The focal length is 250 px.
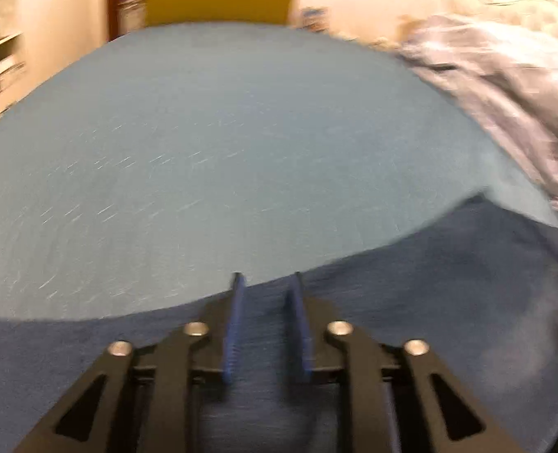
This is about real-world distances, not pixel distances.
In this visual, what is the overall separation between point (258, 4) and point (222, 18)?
0.209 metres

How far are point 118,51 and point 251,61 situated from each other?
47.2 cm

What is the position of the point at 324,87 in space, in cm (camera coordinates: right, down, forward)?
(8.3, -24.8, 40.0)

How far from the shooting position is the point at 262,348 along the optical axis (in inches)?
4.80

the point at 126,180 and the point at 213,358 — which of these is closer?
the point at 213,358

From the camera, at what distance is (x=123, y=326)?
0.109 metres

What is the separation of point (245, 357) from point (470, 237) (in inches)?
8.63

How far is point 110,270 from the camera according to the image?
137mm

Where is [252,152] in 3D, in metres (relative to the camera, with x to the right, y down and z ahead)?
(-0.025, -0.071, 0.235)

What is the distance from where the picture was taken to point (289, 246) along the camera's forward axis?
17.1cm

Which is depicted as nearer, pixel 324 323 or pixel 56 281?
pixel 324 323

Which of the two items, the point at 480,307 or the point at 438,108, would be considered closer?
the point at 480,307

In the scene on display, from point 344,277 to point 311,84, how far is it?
1.213 ft

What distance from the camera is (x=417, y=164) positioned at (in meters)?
0.278

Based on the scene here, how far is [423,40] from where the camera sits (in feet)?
3.012

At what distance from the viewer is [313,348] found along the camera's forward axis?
72 mm

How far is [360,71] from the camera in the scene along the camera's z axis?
555mm

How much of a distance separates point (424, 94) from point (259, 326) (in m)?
0.740

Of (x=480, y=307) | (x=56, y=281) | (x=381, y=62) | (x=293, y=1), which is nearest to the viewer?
(x=56, y=281)

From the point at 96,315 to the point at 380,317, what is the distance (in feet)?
0.557

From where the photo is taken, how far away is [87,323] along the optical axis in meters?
0.107

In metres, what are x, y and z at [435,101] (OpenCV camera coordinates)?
(0.440, -0.344, 0.546)

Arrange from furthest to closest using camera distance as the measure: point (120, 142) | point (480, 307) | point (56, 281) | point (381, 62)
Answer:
point (381, 62), point (120, 142), point (480, 307), point (56, 281)
